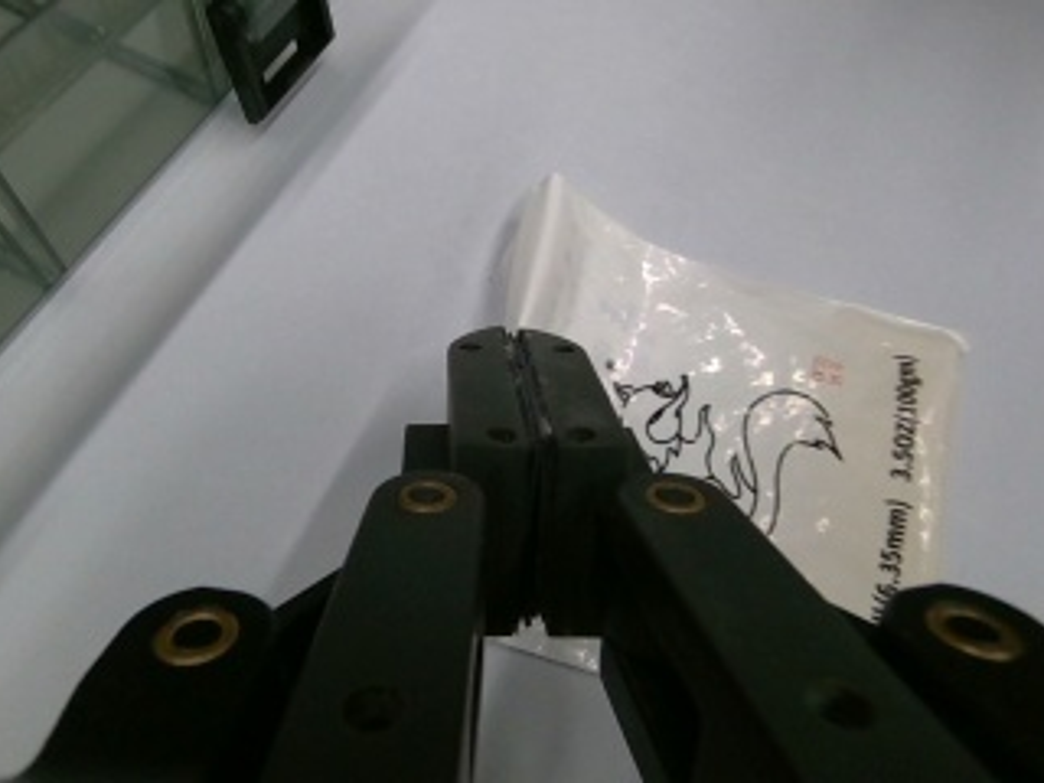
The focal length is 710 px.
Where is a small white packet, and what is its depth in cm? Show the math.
Location: (781, 386)
Opposite edges: (508, 316), (942, 488)
Size in the image = √((942 − 508)² + (488 − 316)²) = 467 px
Physical size ≈ 8.4 cm
Depth = focal length × physical size / size in the image = 710 × 8.4 / 467 = 12.8 cm
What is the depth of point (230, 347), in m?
0.122
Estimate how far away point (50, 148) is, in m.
0.104
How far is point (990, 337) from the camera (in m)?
0.142
